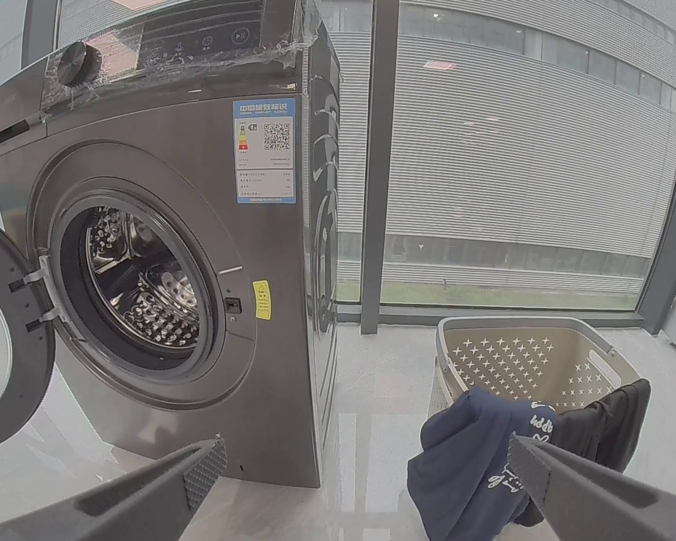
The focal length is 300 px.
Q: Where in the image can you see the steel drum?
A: (140, 281)
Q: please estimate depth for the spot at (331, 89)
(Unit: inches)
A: Close to 18.2 inches.
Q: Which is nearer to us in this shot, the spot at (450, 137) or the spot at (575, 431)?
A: The spot at (575, 431) is the nearer one.
